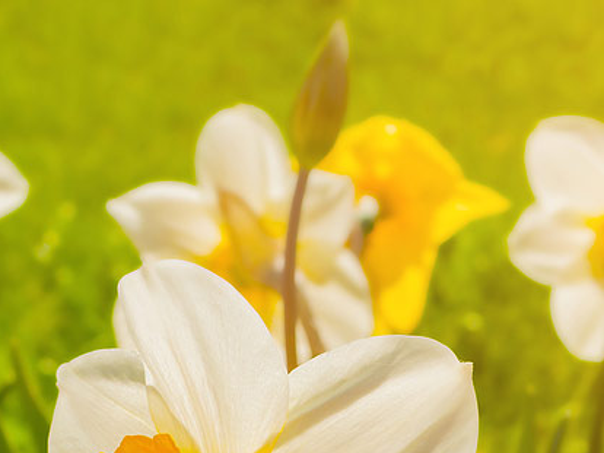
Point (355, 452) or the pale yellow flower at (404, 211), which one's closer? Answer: Point (355, 452), it seems.
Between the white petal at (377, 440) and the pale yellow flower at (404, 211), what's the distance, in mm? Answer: roughly 187 millimeters
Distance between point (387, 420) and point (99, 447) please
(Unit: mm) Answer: Estimated: 55 millimeters.
